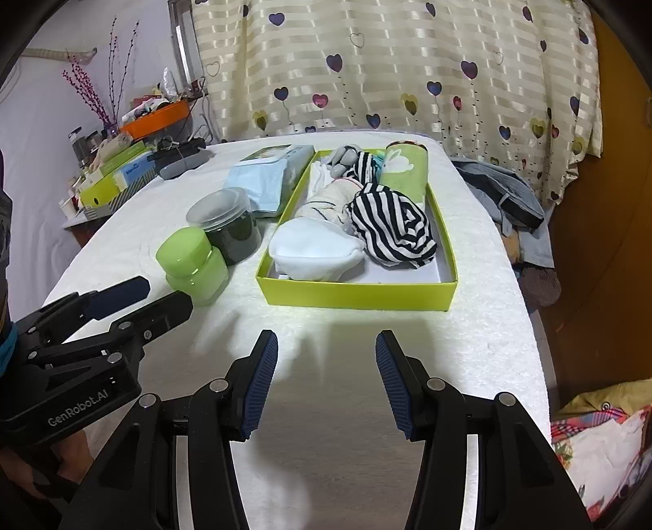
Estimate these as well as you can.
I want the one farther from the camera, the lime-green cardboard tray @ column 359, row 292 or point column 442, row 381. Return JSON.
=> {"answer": "lime-green cardboard tray @ column 359, row 292"}
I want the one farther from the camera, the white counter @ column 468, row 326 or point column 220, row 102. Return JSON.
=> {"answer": "point column 220, row 102"}
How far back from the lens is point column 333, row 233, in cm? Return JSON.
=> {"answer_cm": 16.8}
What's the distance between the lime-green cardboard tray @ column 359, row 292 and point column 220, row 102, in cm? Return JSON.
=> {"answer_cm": 76.5}
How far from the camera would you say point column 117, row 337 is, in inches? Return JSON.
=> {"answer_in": 3.2}
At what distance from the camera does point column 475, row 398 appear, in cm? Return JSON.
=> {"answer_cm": 6.8}
